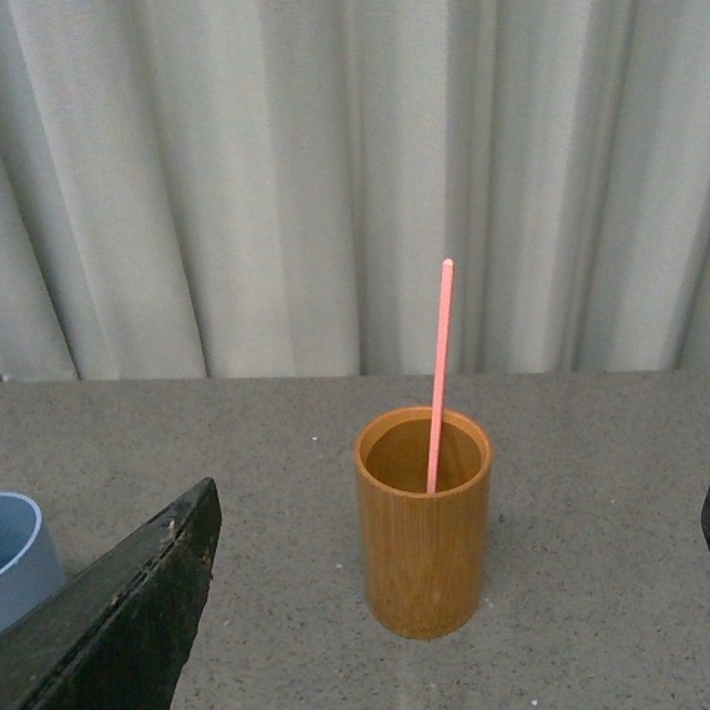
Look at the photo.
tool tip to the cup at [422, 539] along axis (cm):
15.7
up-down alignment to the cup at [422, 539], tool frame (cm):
17.7 down
